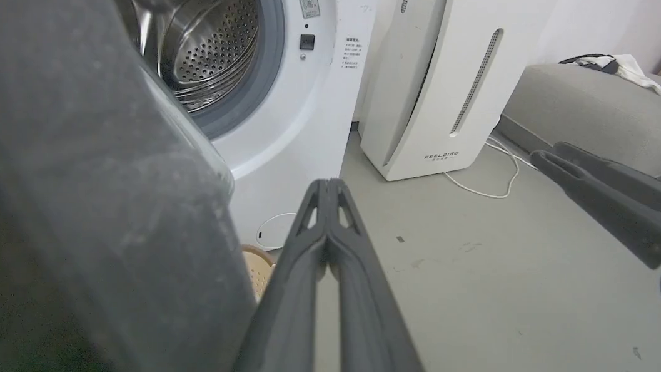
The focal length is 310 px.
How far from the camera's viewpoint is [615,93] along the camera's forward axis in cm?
96.6

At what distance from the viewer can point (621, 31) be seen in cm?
130.8

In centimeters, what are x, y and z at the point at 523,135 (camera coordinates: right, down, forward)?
(77.8, -20.3, 120.3)

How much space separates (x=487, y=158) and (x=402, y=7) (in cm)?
70.8

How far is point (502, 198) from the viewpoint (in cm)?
101.8

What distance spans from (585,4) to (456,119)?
2.951ft

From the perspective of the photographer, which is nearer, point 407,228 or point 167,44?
point 167,44

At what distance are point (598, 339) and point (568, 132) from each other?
0.689 meters

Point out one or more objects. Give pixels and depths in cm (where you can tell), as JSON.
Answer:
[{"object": "door", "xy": [62, 171]}, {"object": "white FEELBIRD appliance", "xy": [456, 66], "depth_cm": 75.1}, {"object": "washing machine", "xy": [312, 127], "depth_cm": 51.3}]

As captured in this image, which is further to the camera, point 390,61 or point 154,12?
point 390,61

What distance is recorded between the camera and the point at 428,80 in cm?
76.1

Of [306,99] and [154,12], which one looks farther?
[154,12]

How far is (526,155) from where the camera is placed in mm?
1238

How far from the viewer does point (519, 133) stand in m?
1.216

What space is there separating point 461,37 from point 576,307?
2.353ft

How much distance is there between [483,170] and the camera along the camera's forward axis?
1.137 metres

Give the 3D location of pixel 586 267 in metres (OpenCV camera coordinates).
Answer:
(0.722, 0.230, 0.843)

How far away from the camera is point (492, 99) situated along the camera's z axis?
2.907 feet
